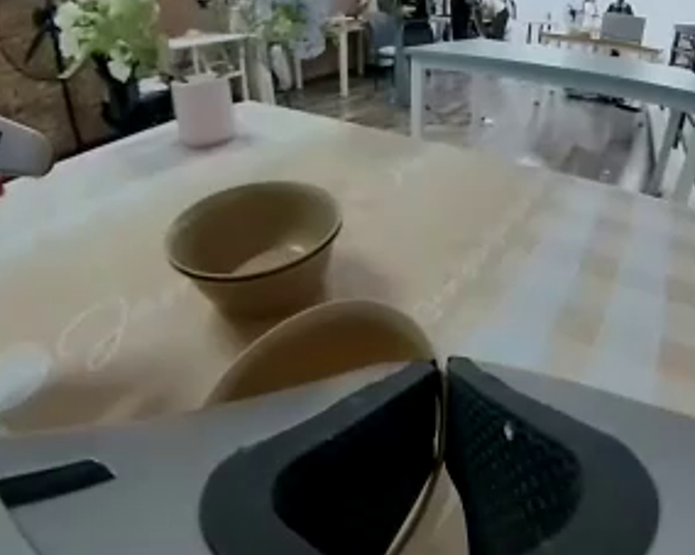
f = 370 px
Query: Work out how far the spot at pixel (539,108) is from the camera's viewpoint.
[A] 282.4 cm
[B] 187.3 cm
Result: A
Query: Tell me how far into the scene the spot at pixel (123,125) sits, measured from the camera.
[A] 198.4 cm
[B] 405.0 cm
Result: A
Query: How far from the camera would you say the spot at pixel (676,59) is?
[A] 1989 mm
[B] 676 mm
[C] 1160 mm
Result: A
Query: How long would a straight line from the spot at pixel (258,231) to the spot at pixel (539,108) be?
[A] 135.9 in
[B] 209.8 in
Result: A
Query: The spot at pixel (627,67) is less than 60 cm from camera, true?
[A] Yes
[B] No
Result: B
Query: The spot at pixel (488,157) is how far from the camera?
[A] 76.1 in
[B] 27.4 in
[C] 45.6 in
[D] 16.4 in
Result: D
